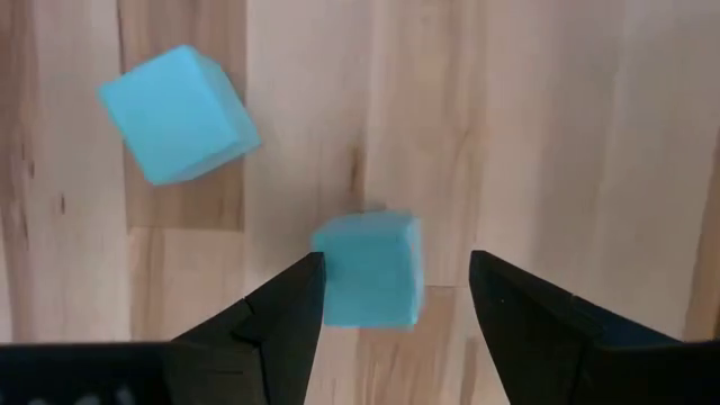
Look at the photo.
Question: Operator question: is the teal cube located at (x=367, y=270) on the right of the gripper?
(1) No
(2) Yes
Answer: 1

